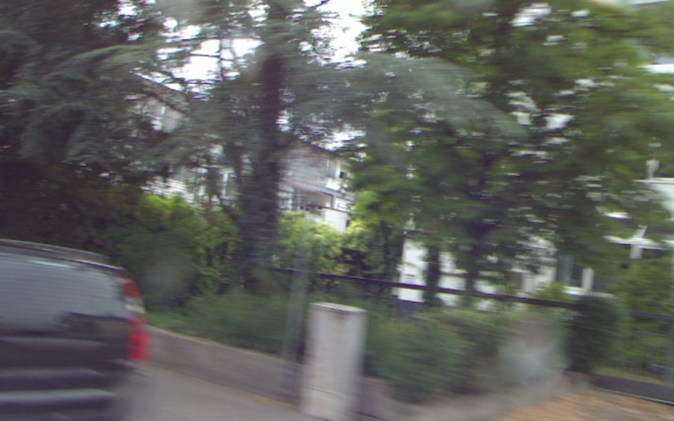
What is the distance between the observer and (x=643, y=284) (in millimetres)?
13893

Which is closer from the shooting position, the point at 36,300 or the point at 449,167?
the point at 36,300

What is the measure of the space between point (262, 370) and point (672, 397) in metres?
6.94

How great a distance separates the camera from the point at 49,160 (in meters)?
12.2

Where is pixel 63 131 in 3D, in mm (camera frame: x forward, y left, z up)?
(11044, 4228, 1159)

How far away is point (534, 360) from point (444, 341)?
304 centimetres

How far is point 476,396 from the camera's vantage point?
752 cm

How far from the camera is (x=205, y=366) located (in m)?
7.91

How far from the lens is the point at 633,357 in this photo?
42.3 feet

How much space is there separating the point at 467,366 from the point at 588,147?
3.45 metres

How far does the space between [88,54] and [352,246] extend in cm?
1923

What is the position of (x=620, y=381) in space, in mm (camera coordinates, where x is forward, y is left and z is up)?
(10888, -4729, -2734)

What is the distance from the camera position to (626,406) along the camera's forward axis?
9.61 meters

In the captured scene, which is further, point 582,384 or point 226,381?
point 582,384

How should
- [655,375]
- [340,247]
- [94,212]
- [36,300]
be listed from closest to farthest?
[36,300] → [655,375] → [94,212] → [340,247]

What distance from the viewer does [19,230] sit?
12550 mm

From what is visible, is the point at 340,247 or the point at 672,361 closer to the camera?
the point at 672,361

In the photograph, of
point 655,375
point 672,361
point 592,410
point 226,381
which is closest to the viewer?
point 226,381

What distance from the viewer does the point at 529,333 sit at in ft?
26.9

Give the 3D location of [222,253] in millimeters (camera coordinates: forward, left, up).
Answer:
(20142, 3326, -1239)

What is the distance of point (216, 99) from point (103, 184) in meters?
7.30

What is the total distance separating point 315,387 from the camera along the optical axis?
6.62 m

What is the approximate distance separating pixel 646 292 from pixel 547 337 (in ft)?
21.2
